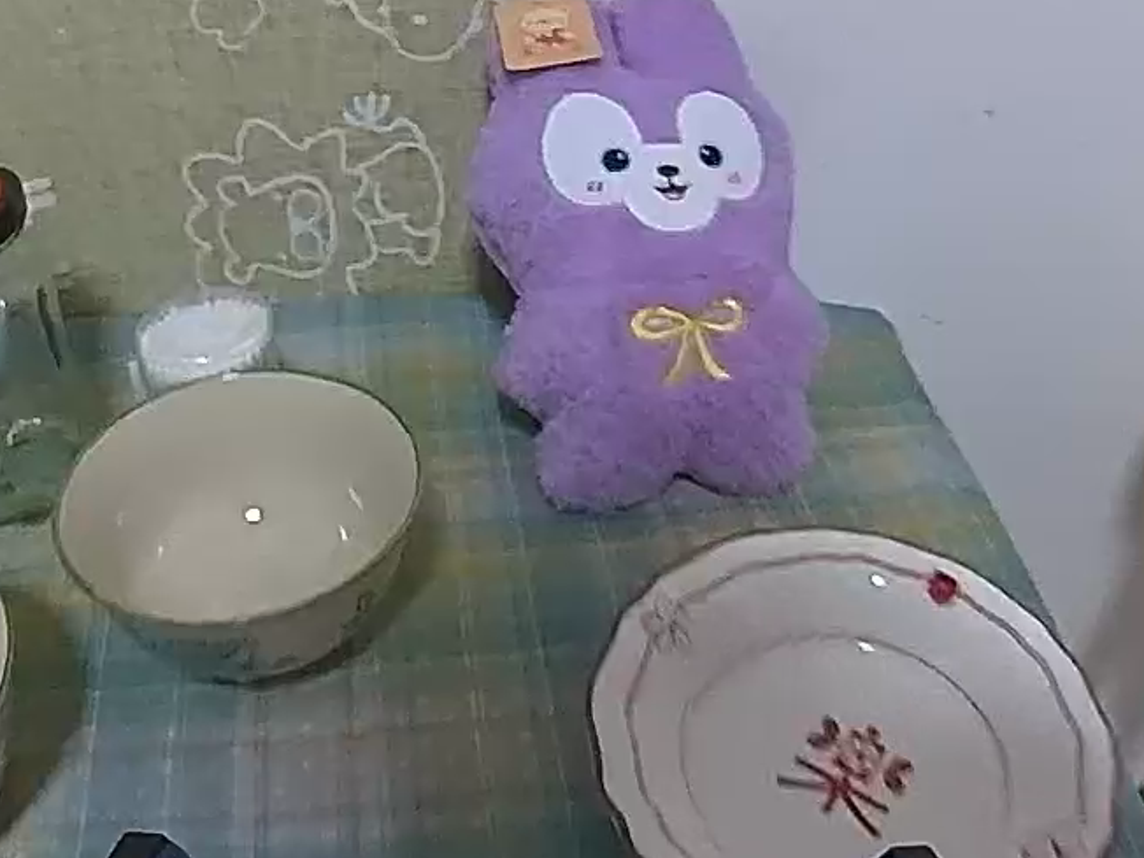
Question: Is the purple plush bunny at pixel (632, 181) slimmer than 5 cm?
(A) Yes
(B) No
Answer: (B)

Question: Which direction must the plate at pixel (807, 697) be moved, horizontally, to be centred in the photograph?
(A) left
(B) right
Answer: (A)

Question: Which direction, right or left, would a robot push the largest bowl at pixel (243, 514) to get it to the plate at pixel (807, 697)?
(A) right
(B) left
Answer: (A)

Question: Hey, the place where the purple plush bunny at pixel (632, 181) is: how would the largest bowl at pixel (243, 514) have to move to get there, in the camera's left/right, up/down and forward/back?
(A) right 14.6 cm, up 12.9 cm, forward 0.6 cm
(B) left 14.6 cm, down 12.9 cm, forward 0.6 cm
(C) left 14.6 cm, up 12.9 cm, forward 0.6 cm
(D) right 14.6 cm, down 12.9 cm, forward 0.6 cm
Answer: (A)

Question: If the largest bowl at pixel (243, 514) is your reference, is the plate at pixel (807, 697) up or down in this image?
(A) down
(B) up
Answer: (A)

